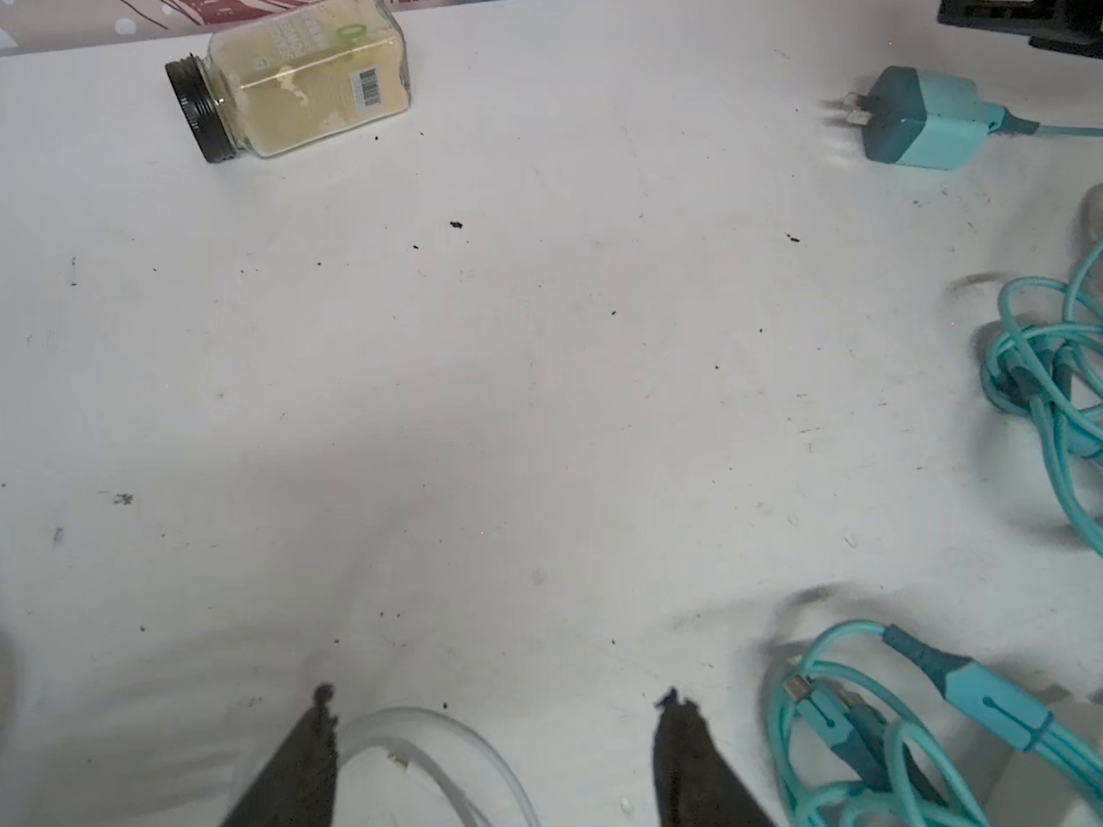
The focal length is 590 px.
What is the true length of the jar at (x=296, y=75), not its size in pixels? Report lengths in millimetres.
104 mm
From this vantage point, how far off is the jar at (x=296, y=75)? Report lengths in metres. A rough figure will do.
0.27 m
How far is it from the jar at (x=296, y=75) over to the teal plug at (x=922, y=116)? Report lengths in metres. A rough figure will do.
0.30 m
